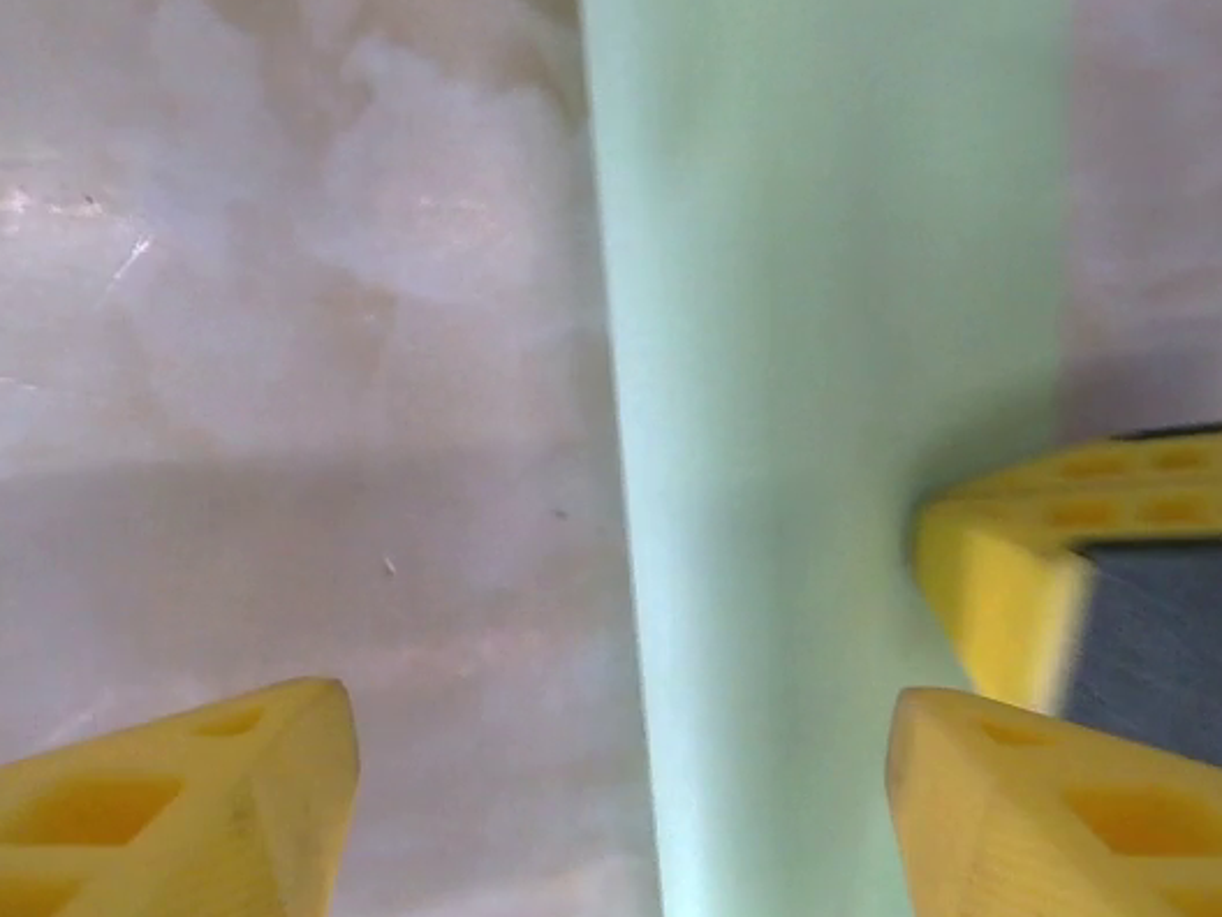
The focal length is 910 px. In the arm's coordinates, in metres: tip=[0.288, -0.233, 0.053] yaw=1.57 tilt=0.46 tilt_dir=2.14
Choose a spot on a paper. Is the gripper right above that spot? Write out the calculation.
Paper: at (815, 297)
Spot straight below the gripper: (506, 573)
Gap right in the picture ≈ 0.050 m
Gap up in the picture ≈ 0.039 m
Picture right, in the arm's axes = (cos(yaw), sin(yaw)) = (cos(1.57), sin(1.57)) = (0.001, 1.000)
Picture up, in the arm's axes = (-sin(yaw), cos(yaw)) = (-1.000, 0.001)
Move = gap right · picture right + gap up · picture up = 0.050 · (0.001, 1.000) + 0.039 · (-1.000, 0.001) = (-0.039, 0.050) m
Target = tip + move = (0.288, -0.233) + (-0.039, 0.050) = (0.249, -0.183) m
Length of the move = √((-0.039)² + 0.050²) = 0.063 m
Lined up (within 0.02 m)? 0.063 ≥ 0.02, so no
